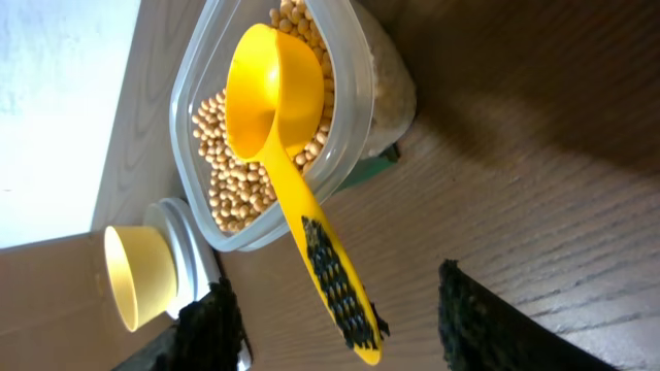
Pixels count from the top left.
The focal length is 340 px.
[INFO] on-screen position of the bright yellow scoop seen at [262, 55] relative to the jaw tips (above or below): above
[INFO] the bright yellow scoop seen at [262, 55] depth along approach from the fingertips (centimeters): 10.9
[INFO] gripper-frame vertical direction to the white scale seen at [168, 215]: down
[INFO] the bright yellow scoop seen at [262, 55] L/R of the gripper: left
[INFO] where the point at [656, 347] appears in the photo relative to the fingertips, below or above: below
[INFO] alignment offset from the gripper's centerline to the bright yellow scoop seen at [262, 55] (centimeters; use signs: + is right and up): [-3.3, 6.0]
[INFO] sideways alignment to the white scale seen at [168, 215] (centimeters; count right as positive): -17.9
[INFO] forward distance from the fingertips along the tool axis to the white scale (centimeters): 25.1
